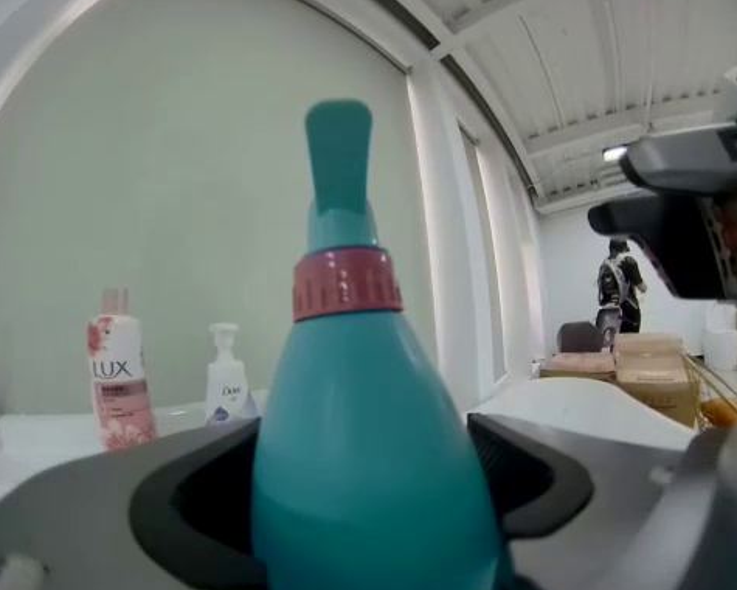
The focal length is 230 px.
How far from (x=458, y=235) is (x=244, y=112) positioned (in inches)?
34.64

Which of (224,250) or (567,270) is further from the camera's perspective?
(567,270)

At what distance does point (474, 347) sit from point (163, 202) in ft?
3.490

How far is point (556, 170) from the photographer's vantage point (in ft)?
7.741

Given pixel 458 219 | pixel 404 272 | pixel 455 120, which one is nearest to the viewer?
pixel 404 272

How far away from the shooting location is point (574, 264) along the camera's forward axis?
255.6 centimetres

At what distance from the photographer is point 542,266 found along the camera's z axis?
95.78 inches

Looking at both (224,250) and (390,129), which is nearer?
(224,250)

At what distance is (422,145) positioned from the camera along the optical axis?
3.558 feet

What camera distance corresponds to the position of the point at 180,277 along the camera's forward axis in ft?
1.240

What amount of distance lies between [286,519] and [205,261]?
489 mm

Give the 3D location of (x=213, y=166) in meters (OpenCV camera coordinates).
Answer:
(-0.347, -0.292, 0.437)

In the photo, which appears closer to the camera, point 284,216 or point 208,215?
point 208,215

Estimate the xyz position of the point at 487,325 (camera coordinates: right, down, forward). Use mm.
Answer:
(540, 134, 984)

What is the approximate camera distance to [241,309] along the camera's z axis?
1.489 ft

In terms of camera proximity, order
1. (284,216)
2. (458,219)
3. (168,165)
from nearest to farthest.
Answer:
1. (168,165)
2. (284,216)
3. (458,219)

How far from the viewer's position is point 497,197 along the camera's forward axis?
5.625 feet

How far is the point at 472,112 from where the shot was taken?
151.9cm

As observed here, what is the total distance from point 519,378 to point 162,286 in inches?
77.06

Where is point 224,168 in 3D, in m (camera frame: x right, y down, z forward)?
(-0.330, -0.294, 0.455)

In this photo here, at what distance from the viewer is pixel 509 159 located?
2.127 meters

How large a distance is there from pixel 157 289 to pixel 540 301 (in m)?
2.733

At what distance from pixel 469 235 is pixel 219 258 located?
929 millimetres
